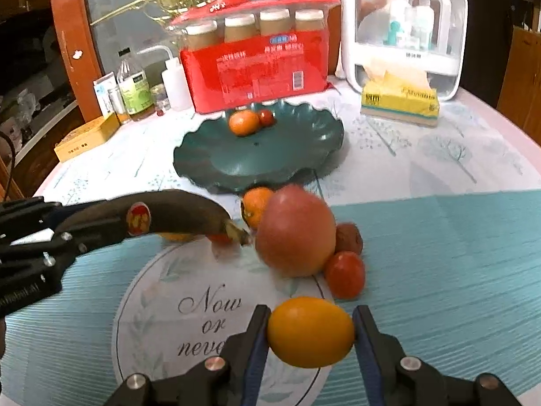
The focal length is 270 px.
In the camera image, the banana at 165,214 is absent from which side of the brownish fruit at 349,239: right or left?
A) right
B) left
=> A
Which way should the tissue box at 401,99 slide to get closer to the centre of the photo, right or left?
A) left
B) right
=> A
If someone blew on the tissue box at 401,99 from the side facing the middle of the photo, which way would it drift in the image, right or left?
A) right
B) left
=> A
